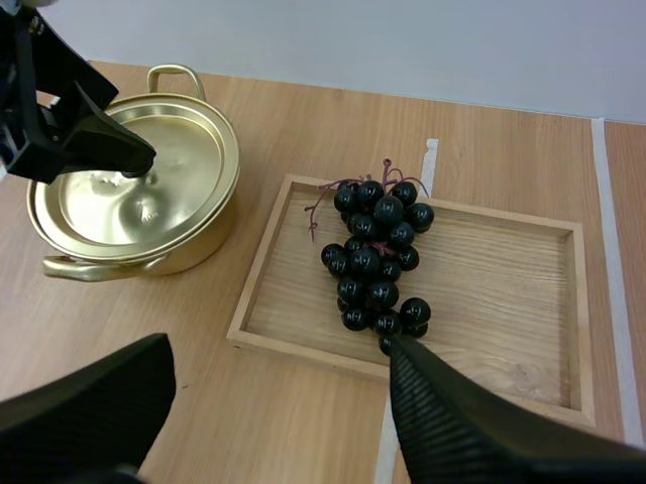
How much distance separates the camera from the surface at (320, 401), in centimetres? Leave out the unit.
29.2
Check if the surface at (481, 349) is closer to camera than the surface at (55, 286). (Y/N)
Y
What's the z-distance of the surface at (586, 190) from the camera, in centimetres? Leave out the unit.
36.2
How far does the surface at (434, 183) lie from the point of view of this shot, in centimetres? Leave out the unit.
37.7
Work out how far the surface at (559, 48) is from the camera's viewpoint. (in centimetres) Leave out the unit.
34.6
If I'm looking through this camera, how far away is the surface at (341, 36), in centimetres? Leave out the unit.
38.8
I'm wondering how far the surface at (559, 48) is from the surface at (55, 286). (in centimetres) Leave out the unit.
50.1
